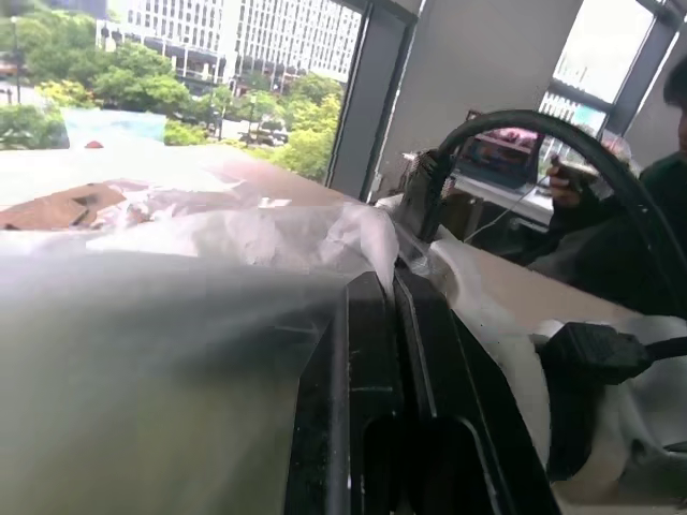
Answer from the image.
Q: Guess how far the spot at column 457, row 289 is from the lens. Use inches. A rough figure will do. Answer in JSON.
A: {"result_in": 4}
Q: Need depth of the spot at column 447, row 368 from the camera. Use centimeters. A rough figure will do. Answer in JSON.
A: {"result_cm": 6}
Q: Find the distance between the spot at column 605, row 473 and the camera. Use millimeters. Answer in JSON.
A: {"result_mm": 143}
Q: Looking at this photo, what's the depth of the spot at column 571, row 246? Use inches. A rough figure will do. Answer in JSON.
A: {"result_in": 36}
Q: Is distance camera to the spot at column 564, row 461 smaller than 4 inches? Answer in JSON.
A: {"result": false}
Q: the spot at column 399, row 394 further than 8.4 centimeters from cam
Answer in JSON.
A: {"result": false}
